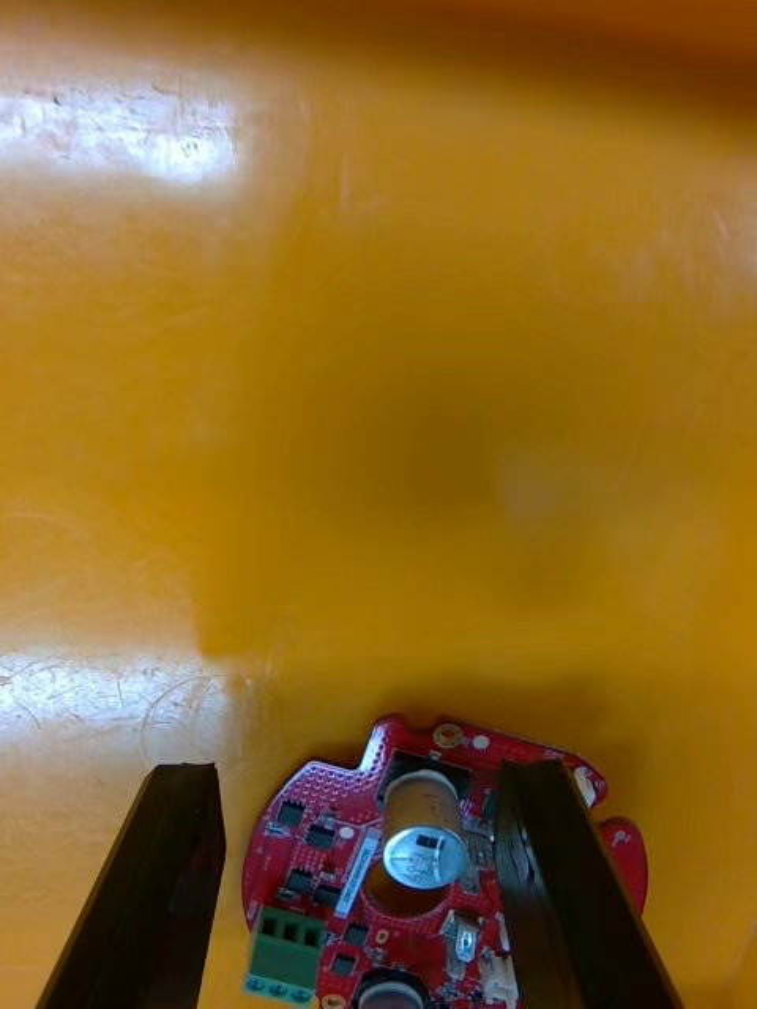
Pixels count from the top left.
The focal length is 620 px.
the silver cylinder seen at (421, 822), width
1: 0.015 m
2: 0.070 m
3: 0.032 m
1: 0.015 m
